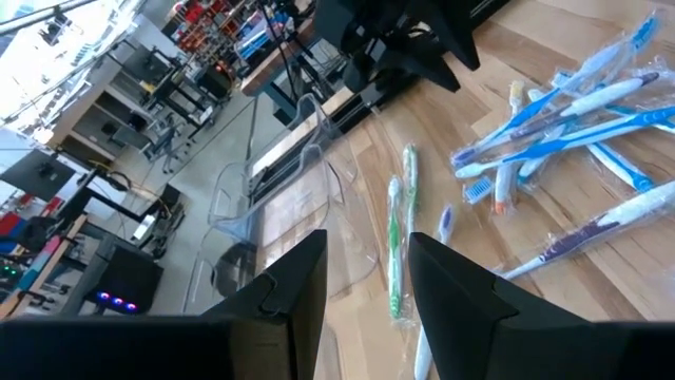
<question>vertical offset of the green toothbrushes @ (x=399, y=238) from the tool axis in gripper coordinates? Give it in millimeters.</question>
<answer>130 mm down.</answer>
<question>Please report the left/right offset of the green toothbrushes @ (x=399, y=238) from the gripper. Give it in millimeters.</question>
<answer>58 mm to the right.</answer>
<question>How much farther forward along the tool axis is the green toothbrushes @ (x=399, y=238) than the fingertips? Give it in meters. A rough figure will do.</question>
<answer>0.26 m.</answer>
